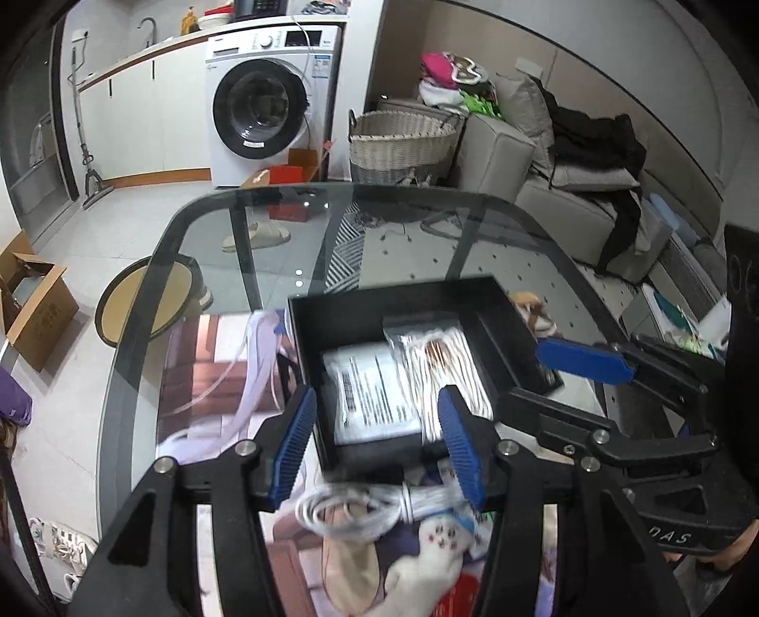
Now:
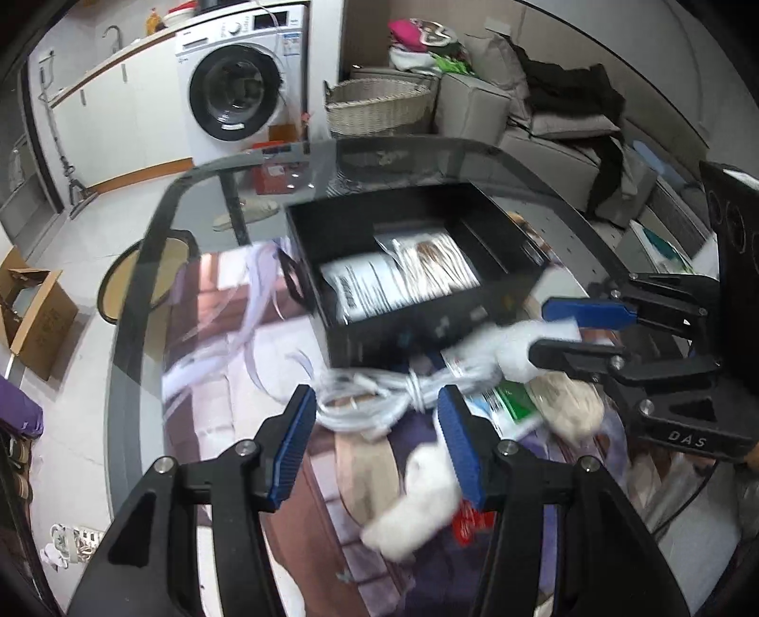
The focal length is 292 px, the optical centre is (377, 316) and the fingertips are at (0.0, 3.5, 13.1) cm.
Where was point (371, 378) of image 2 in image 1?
[364, 491]
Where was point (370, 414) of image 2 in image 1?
[360, 523]
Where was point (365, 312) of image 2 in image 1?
[364, 417]
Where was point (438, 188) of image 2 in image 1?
[455, 284]
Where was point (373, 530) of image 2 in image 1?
out of view
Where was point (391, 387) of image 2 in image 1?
[383, 500]
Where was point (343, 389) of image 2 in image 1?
[335, 499]
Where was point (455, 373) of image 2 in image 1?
[449, 487]
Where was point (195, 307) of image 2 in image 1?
[190, 377]
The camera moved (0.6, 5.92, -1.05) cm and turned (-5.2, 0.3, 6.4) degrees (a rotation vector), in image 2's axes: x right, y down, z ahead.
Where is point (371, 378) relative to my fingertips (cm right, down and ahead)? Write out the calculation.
In image 1: (364, 491)
Lens distortion: too large to triangulate
Depth ≈ 18.1 cm
Right of the camera = (x - centre x) × depth / focal length = (371 - 377) × 18.1 / 292 = -0.4 cm
Down from the camera = (y - centre y) × depth / focal length = (378 - 316) × 18.1 / 292 = 3.8 cm
From the fingertips = (right, down, depth) - fingertips = (-0.4, 3.8, 18.1) - (0.0, 3.5, 13.1) = (-0.4, 0.3, 5.0) cm
Is that point where the fingertips would close? no
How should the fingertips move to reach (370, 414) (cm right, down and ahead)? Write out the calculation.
In image 1: (360, 523)
Lens distortion: too large to triangulate
Depth ≈ 16.7 cm
Right of the camera ≈ -0.4 cm
Down from the camera ≈ 5.8 cm
From the fingertips = (right, down, depth) - fingertips = (-0.4, 5.8, 16.7) - (0.0, 3.5, 13.1) = (-0.4, 2.3, 3.6) cm
Is that point where the fingertips would close? no
